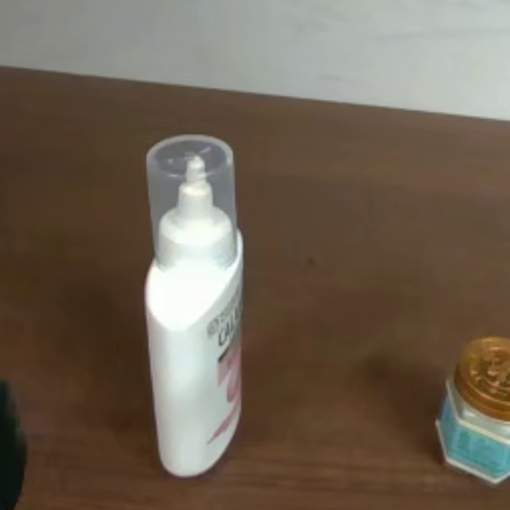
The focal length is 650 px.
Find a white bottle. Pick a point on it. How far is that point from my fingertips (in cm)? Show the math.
Where the fingertips would meet: pixel (338, 411), depth: about 9.5 cm
White bottle: pixel (195, 272), depth: about 22.6 cm
Forward = object depth - fingertip depth = 22.6 - 9.5 = 13.1 cm
Right of the fingertips: about -5.1 cm
Down from the fingertips: about -0.2 cm
Straight-line distance = sqrt(forward^2 + right^2 + down^2) = sqrt(13.1^2 + (-5.1)^2 + (-0.2)^2) = 14.1 cm
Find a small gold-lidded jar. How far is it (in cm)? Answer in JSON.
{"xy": [490, 422], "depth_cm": 26.4}
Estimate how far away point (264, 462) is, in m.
0.281
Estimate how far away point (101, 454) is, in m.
0.276
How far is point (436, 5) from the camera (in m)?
0.585
